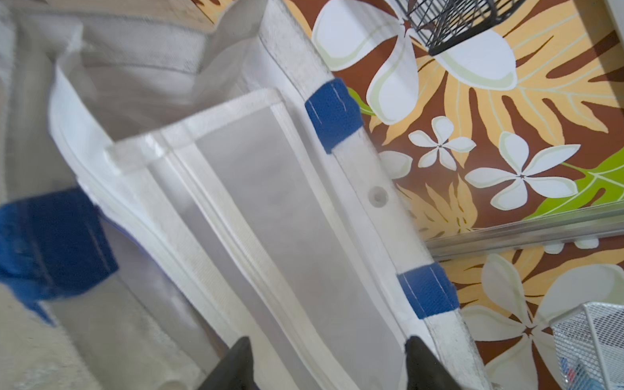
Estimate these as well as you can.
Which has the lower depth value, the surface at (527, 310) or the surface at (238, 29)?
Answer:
The closer one is the surface at (238, 29).
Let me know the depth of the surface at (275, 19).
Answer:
The depth is 17.7cm.
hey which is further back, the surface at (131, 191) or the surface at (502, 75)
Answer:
The surface at (502, 75) is further away.
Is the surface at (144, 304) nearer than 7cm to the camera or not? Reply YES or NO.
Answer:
NO
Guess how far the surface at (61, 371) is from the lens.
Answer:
Somewhere near 24.1cm.
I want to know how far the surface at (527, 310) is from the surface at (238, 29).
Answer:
Around 50.1cm, point to point.
